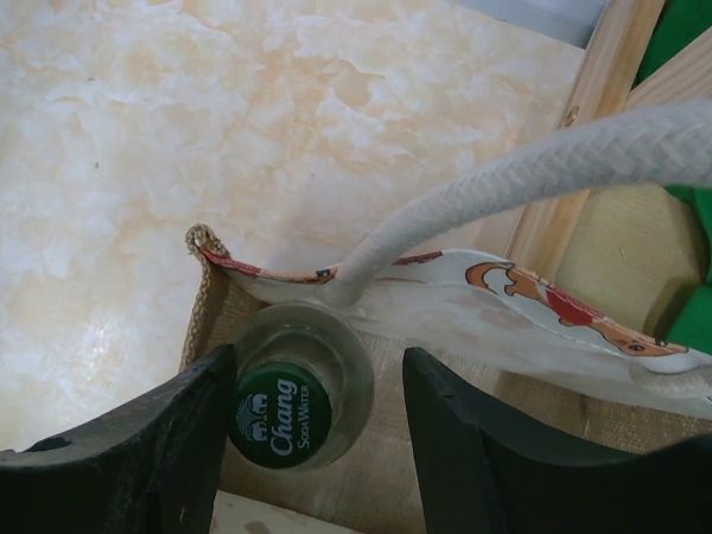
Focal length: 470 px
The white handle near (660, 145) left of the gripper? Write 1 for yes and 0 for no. 0
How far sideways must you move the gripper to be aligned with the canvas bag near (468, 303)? Right by 5.8 centimeters.
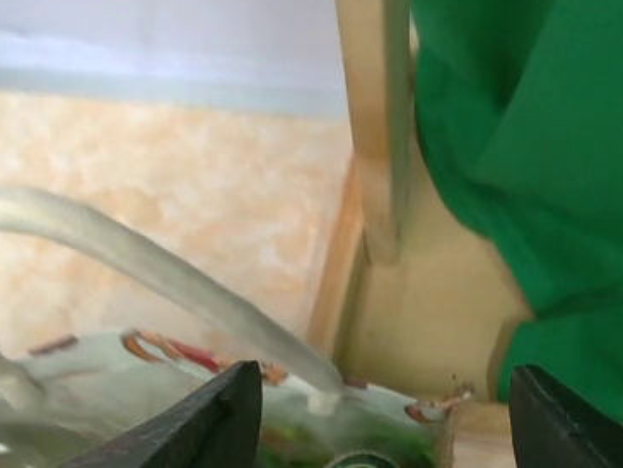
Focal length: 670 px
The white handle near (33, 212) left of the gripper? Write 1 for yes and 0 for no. 1
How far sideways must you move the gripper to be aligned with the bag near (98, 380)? Left by 11.5 centimeters.
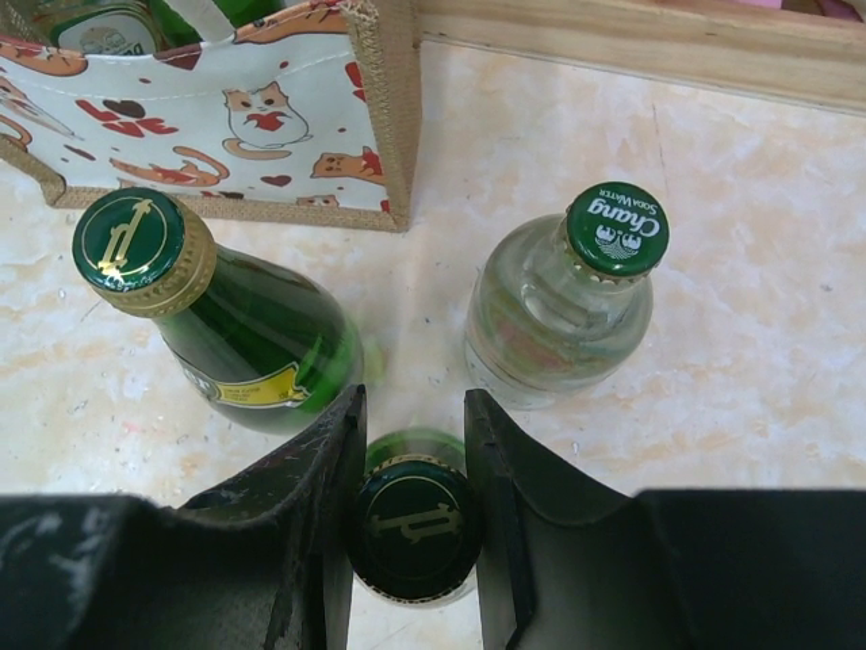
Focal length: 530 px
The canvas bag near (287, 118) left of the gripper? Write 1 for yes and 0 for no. 1
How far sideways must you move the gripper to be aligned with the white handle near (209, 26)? Left by 6.7 centimeters.
